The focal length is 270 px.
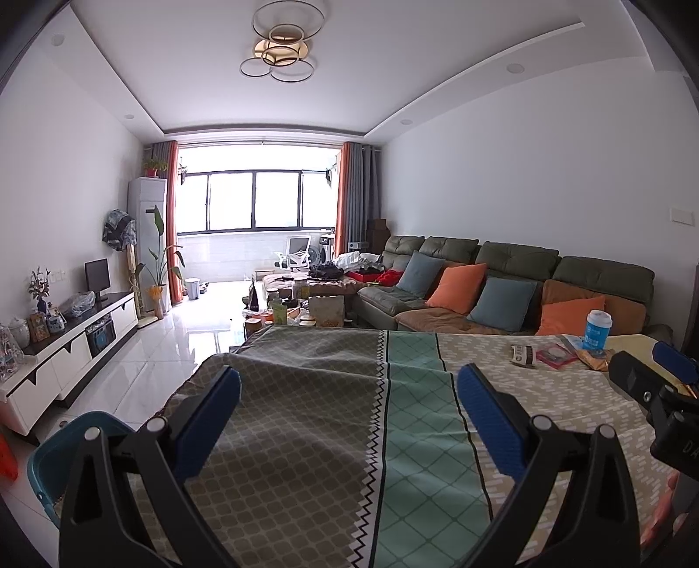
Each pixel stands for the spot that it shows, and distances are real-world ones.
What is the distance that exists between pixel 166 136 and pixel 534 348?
387.7 centimetres

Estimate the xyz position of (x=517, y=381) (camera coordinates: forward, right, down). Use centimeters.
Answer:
(28.5, 21.4, 11.7)

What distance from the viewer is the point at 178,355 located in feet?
5.676

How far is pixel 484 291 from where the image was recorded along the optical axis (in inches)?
59.73

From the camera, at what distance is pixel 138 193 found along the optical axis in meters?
2.178

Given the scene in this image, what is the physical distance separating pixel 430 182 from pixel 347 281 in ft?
4.463

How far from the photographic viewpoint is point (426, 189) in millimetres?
2669

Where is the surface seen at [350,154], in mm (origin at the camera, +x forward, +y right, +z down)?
(3380, -20, -1861)

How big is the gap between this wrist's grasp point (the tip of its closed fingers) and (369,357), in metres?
0.234

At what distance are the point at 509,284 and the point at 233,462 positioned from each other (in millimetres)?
1592

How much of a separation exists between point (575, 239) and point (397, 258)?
1733 millimetres

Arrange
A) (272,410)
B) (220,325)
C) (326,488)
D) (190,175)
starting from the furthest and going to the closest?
(190,175) → (220,325) → (272,410) → (326,488)

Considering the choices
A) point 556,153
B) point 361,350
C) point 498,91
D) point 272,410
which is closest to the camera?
point 272,410

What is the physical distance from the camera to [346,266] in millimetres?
2904

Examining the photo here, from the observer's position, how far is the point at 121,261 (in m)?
2.059

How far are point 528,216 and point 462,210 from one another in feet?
2.336

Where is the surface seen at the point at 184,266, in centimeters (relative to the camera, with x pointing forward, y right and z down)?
(280.0, -203.2, -29.0)

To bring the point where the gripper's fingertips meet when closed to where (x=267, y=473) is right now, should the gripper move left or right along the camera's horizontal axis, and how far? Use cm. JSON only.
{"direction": "left", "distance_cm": 6.3}

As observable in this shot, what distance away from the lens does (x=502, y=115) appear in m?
1.587

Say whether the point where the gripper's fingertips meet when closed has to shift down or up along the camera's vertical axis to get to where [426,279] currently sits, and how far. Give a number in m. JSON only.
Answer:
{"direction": "up", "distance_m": 0.117}

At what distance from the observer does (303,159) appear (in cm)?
402.6

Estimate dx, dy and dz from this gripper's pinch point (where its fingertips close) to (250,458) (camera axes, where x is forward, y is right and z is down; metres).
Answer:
(0.039, -0.079, 0.097)

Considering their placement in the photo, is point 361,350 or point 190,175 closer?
point 361,350

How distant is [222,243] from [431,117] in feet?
12.063

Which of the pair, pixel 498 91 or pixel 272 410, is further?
pixel 498 91

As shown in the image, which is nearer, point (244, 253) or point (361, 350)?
point (361, 350)

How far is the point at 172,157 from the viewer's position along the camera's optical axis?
257.6 cm
